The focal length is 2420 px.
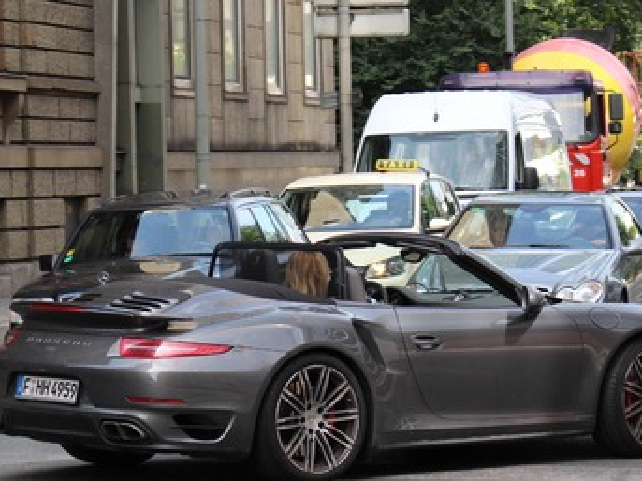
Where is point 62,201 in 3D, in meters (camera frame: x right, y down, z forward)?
(-3.96, -0.60, 37.21)

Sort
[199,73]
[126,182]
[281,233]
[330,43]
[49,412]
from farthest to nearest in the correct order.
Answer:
[330,43] → [126,182] → [199,73] → [281,233] → [49,412]

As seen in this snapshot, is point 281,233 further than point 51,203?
No

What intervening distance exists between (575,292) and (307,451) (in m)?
7.99

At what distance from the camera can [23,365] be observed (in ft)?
38.7

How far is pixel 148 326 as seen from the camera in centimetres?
1152

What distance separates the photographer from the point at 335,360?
11896mm

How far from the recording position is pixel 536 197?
2184cm

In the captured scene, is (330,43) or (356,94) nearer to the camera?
(356,94)

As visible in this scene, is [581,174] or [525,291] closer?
[525,291]

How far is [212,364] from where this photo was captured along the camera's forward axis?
1149cm

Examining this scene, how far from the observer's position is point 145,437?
11.5 meters

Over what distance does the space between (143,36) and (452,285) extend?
2878 centimetres

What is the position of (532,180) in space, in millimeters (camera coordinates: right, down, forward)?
(2531, -717, 28933)

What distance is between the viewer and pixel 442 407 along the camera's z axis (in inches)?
490

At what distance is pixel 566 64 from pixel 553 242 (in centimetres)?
2101

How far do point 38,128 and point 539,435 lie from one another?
24024 mm

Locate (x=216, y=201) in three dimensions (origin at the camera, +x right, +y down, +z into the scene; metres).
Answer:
(-0.82, -0.31, 19.08)

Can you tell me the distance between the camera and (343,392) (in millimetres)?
11915

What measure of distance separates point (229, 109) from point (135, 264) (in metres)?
29.2

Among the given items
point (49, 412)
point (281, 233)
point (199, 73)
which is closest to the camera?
point (49, 412)

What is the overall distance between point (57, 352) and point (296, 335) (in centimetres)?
116

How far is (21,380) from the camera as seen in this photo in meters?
11.8
